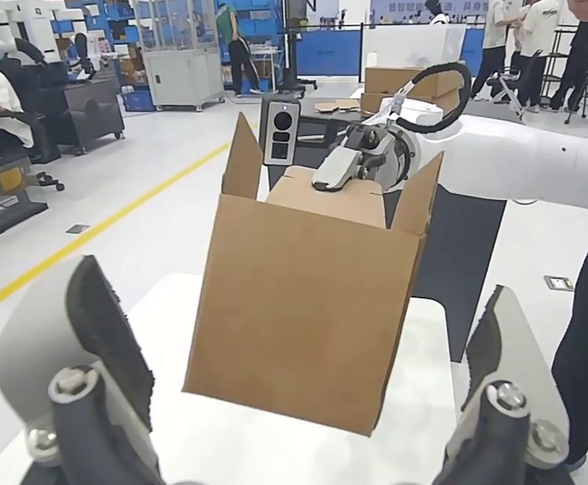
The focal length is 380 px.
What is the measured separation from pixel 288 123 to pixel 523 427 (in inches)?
13.65

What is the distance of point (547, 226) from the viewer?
7.961ft

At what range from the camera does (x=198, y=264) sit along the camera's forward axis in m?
2.120

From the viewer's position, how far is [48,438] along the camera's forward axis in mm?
71

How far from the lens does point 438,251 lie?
121.7 cm

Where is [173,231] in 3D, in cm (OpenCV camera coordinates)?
(-79.3, -6.9, 250.4)

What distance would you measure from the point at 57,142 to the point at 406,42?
4.263 metres

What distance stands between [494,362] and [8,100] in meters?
3.633

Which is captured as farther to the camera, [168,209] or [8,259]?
[168,209]

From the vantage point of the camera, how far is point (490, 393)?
7.6 centimetres

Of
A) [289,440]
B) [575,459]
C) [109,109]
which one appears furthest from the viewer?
[109,109]

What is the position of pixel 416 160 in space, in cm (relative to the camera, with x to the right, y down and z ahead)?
(12.7, -8.6, 39.6)

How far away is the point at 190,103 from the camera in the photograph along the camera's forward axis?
6050 mm

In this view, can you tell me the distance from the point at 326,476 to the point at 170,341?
357 millimetres

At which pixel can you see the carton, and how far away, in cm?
(304, 308), 14.0 cm

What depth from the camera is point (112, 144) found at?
15.279ft

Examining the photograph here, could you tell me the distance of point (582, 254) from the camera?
2094mm

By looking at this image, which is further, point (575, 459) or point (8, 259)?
point (8, 259)
